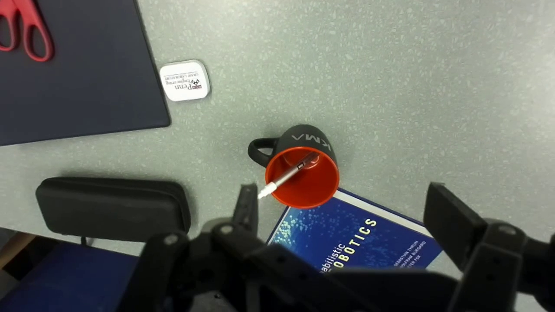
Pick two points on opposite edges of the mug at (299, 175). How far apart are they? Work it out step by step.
Actual size ≈ 10.1 cm
Edges: (284, 132), (310, 207)
Size in pixels = √((310 - 284)² + (207 - 132)²) = 79 px
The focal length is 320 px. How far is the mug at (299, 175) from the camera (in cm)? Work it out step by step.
Depth = focal length · actual size / size in pixels = 320 · 10.1 / 79 = 40.9 cm
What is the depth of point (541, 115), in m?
0.402
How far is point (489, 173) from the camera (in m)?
0.449
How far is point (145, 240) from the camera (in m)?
0.503
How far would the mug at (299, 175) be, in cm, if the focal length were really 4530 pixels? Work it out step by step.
Depth = focal length · actual size / size in pixels = 4530 · 10.1 / 79 = 579.2 cm
